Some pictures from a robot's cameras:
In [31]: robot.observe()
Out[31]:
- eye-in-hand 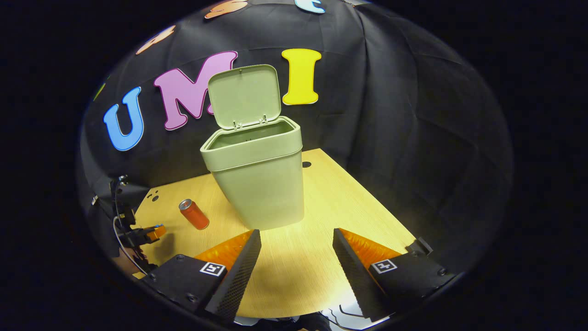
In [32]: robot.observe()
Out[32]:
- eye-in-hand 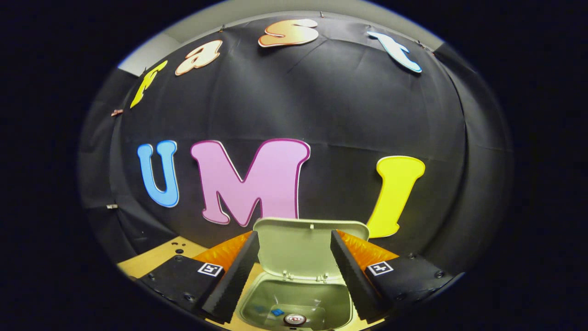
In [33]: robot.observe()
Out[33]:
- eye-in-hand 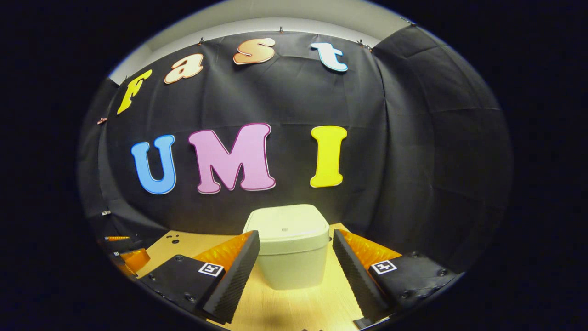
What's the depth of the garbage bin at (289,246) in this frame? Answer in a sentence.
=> The garbage bin at (289,246) sits 25.4 centimetres from the camera.
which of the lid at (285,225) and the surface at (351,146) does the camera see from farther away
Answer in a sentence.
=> Of the pair the lid at (285,225) and the surface at (351,146), the one farther out is the surface at (351,146).
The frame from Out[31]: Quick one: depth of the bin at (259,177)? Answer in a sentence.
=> The bin at (259,177) is at a depth of 27.9 centimetres.
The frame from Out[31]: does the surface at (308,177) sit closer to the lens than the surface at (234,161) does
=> No
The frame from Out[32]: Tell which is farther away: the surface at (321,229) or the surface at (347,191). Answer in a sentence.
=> Between the surface at (321,229) and the surface at (347,191), the more distant from the lens is the surface at (347,191).
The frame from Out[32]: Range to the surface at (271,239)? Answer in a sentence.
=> The surface at (271,239) lies at roughly 20.4 centimetres from the camera.
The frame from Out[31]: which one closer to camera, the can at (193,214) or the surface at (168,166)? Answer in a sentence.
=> Of the can at (193,214) and the surface at (168,166), the lower depth value goes to the can at (193,214).
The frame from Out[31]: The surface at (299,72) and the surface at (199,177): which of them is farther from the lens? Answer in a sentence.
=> As for the surface at (299,72) and the surface at (199,177), the farther away is the surface at (199,177).
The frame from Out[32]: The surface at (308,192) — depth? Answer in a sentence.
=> Looking through the camera, the surface at (308,192) is about 35.1 centimetres away.
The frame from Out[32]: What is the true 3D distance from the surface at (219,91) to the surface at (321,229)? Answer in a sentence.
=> The direct distance between the surface at (219,91) and the surface at (321,229) works out to 43.8 centimetres.
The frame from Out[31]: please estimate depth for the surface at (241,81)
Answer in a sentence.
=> The camera is separated from the surface at (241,81) by 30.7 centimetres.
